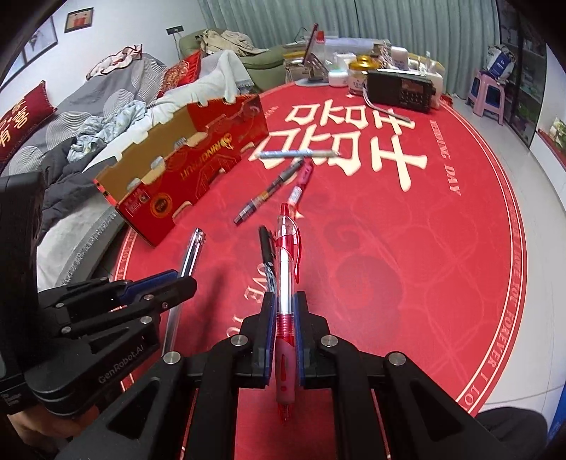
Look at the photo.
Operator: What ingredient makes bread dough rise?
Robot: Yeast
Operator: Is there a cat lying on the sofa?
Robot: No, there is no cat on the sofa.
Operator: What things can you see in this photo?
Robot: There are several pens, a red tablecloth, an open red box, a black gripper, jars, a pink stool, cushions and a sofa.
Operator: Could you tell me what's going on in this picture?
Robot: A black gripper reaches over a table with a red cloth where pens are scattered, with a sofa and other furniture around the room.
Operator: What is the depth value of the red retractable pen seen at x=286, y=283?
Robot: 12.3 cm
